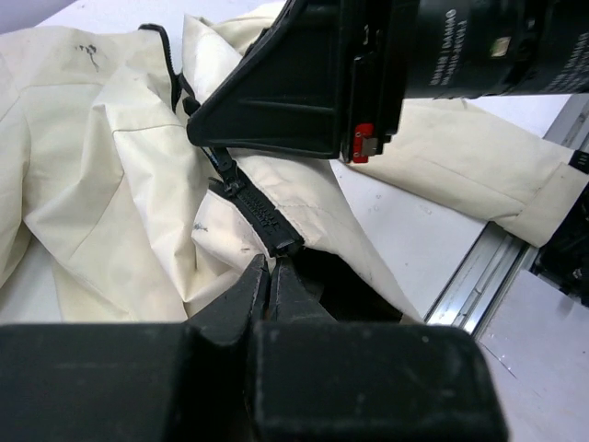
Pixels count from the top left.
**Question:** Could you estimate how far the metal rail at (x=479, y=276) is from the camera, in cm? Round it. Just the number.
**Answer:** 35

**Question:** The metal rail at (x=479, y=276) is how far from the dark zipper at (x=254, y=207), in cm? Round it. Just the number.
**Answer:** 28

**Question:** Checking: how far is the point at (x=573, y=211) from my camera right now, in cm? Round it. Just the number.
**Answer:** 36

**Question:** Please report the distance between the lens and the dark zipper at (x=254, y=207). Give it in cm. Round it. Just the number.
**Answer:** 17

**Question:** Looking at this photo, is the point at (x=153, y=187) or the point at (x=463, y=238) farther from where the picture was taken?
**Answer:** point at (x=463, y=238)

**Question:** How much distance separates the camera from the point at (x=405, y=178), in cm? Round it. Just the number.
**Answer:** 39

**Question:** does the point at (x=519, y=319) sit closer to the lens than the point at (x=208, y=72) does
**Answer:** No.

